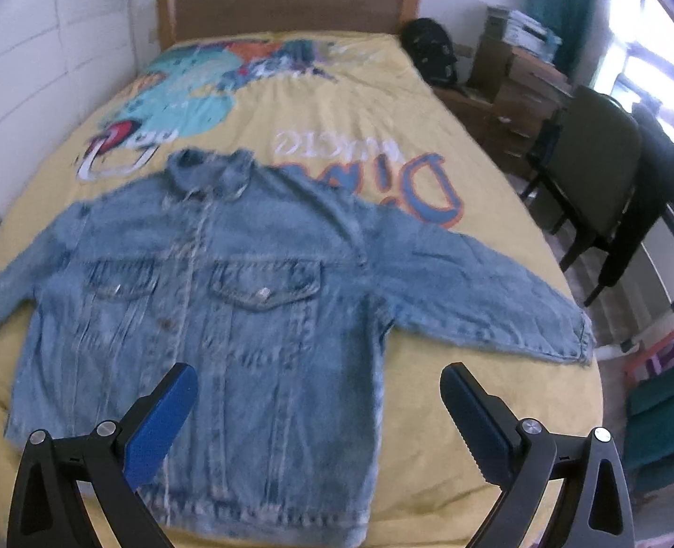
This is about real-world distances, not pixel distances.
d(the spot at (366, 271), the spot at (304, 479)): 25.5 centimetres.
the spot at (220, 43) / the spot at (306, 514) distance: 176.7 centimetres.
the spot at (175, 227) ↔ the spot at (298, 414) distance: 31.6 centimetres.
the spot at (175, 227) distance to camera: 38.5 centimetres.
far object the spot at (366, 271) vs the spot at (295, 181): The spot at (295, 181).
